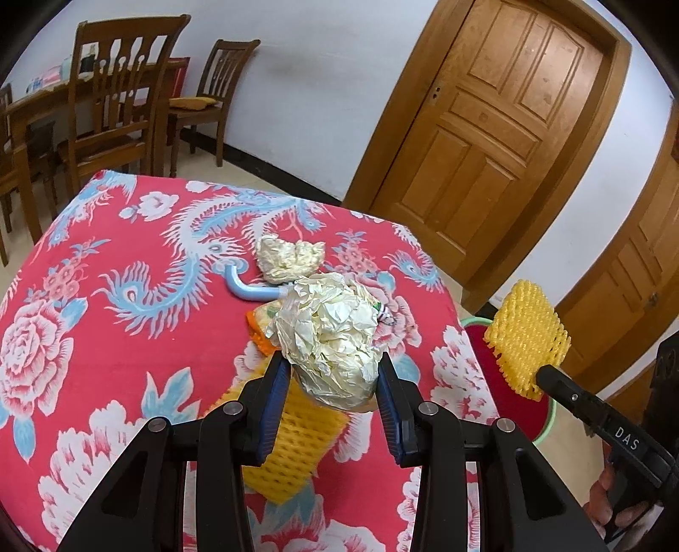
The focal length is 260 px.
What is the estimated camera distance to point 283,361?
109 millimetres

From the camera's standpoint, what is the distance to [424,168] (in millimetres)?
1345

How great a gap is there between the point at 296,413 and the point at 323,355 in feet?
0.279

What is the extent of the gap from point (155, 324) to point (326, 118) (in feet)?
4.620

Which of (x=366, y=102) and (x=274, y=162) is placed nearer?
(x=366, y=102)

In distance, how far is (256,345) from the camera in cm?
20.7

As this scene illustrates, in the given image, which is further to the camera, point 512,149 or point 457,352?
point 512,149

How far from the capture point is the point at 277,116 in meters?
1.306

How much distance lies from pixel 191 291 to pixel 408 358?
22.3cm

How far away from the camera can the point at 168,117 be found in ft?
3.351

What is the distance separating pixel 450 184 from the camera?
1309mm

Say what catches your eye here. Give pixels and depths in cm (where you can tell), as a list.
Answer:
- yellow foam net (293, 450)
- red flowered tablecloth (106, 339)
- green-rimmed red tub (475, 320): 39.3 cm
- blue curved tube (241, 289): 22.5 cm

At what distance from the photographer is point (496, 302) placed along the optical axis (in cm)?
126.7

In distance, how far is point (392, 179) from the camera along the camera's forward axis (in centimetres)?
147.5

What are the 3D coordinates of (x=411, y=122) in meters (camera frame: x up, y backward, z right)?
(0.951, -1.217, 0.440)

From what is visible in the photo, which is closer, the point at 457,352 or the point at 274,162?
the point at 457,352

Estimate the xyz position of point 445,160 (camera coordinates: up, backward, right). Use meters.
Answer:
(0.740, -1.256, 0.635)

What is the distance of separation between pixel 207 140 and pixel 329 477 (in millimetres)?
2131
